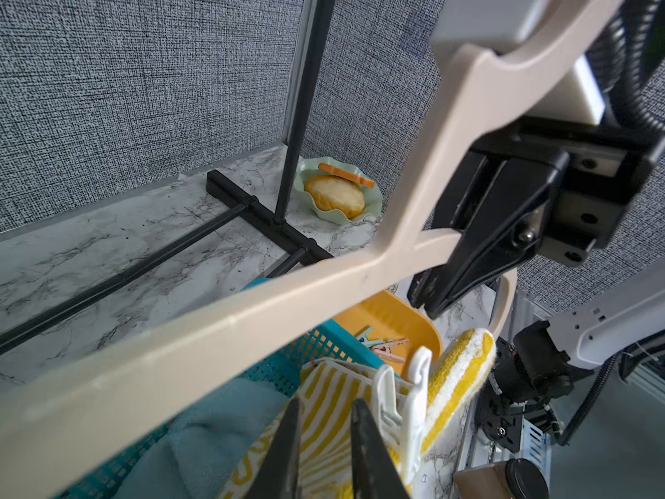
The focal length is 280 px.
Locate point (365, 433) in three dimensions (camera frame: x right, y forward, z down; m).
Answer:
(0.009, 0.071, 0.044)

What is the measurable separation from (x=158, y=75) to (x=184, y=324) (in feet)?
1.926

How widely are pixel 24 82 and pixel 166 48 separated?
20.4 cm

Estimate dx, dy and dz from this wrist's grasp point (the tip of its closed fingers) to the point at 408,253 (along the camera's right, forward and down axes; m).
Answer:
(0.033, 0.016, -0.051)

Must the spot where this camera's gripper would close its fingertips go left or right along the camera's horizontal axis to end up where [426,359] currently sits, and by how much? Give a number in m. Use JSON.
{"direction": "right", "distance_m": 0.051}

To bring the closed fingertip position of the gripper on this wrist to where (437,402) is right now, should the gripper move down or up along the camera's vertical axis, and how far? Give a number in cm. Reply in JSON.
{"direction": "down", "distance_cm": 3.1}

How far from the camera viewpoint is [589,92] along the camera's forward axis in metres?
0.114

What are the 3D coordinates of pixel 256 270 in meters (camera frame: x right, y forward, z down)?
(-0.137, 0.497, 0.036)

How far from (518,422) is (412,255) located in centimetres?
51.3

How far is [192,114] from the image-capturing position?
0.570 metres

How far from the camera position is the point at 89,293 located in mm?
364

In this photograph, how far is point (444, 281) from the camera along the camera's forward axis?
0.465ft

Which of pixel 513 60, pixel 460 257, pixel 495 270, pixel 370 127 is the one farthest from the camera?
pixel 370 127

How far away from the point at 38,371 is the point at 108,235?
0.686 feet

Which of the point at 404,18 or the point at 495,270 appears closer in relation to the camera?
the point at 495,270

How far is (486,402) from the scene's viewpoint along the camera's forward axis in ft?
1.525

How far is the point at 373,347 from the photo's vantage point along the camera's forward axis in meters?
0.461

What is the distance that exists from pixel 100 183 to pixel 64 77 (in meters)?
0.160

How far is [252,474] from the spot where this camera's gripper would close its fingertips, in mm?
110

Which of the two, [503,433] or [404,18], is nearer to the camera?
[503,433]

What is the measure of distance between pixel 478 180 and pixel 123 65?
554 millimetres

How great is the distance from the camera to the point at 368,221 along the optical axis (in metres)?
0.707

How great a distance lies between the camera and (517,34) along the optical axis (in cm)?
7.7

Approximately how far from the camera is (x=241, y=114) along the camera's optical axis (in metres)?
0.676

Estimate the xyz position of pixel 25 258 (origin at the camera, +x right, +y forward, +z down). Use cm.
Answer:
(-43.3, 37.6, 1.2)

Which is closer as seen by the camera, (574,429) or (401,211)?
(401,211)

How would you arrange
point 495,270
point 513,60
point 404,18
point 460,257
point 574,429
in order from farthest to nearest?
1. point 404,18
2. point 574,429
3. point 495,270
4. point 460,257
5. point 513,60
